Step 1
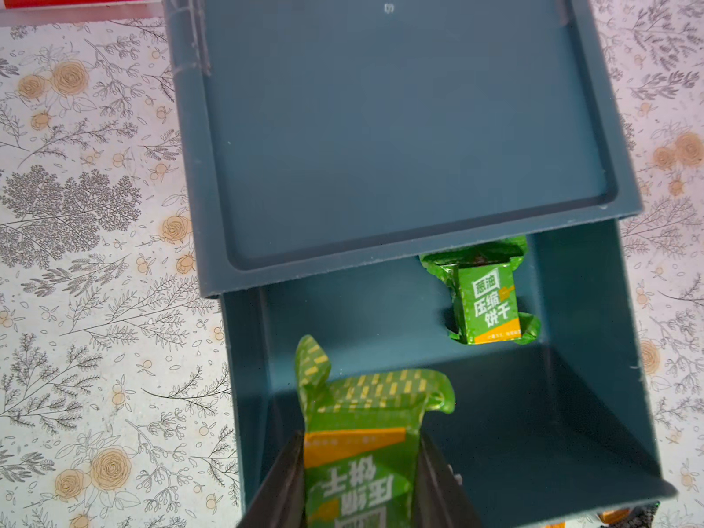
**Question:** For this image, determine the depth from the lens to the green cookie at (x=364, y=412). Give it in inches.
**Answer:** 3.1 in

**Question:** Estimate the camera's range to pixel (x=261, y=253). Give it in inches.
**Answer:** 4.5 in

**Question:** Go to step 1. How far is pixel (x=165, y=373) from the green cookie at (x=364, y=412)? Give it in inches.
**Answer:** 12.6 in

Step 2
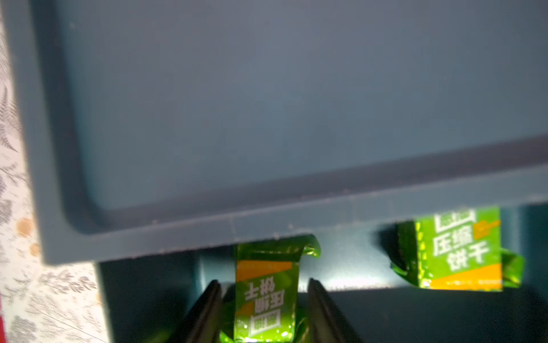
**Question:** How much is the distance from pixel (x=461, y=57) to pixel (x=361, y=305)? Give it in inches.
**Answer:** 4.6 in

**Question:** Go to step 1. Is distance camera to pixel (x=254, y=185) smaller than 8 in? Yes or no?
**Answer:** Yes

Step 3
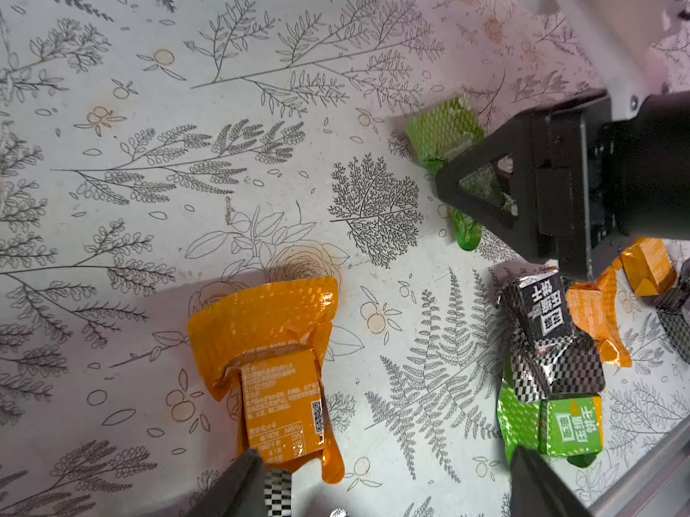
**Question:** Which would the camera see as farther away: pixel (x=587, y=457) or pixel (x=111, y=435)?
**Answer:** Pixel (x=587, y=457)

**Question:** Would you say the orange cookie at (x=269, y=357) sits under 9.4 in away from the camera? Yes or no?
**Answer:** Yes

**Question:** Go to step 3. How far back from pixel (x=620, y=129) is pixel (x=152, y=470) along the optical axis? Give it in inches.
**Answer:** 1.1 in

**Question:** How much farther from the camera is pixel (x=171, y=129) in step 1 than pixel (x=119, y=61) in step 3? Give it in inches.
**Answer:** 6.0 in

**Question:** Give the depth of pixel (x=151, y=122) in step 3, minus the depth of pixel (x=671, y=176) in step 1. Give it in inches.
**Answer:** -6.3 in

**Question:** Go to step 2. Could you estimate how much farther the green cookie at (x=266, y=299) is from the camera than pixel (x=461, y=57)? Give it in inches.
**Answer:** 1.6 in

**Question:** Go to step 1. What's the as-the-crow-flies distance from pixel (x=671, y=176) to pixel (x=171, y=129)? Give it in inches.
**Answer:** 23.6 in

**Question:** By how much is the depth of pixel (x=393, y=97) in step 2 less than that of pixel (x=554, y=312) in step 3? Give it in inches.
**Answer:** 6.6 in

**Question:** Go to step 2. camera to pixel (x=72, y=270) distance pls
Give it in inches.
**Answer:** 5.7 in

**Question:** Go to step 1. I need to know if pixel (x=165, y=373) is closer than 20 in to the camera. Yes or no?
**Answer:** Yes

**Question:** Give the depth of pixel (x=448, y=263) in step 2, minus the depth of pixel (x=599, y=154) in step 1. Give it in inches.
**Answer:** -1.7 in

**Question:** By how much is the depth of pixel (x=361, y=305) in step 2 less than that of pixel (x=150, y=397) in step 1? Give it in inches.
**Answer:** 8.0 in

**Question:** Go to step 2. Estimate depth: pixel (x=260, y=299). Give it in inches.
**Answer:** 3.3 in

